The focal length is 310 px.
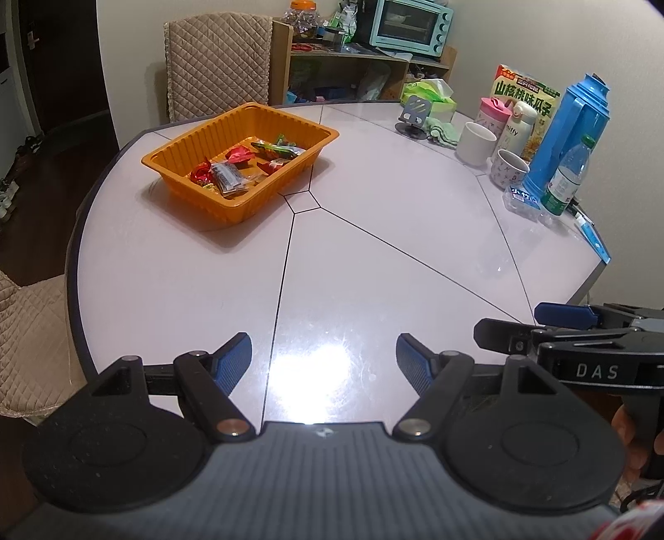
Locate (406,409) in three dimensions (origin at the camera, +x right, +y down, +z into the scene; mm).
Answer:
(89, 160, 300)

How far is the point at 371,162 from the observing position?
0.59 m

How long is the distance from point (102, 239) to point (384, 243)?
435 millimetres

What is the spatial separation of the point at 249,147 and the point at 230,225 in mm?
215

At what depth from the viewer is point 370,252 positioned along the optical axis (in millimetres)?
437

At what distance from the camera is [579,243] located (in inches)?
21.80

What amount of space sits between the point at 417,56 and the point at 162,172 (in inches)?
56.39

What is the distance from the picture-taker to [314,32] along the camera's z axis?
110.6 centimetres

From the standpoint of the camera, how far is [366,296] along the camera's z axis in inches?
15.28

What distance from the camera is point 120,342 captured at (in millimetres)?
296

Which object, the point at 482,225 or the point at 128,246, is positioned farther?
the point at 482,225

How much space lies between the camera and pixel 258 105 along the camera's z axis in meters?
0.56

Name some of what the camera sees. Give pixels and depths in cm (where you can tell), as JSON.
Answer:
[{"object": "patterned mug", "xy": [508, 168], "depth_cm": 56.8}, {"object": "blue thermos jug", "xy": [569, 137], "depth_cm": 46.8}, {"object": "orange tray", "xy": [194, 191], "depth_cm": 37.2}, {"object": "tissue box", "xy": [427, 96]}, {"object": "water bottle", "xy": [566, 178]}, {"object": "snack bag", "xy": [527, 99]}]

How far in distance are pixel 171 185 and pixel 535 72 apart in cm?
142.1

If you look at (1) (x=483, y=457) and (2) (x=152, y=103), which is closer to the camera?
(1) (x=483, y=457)

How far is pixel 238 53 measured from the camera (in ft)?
3.31

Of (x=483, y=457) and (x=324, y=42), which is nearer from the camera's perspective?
(x=483, y=457)

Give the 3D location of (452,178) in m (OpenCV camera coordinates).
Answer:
(0.274, -0.180, 0.606)
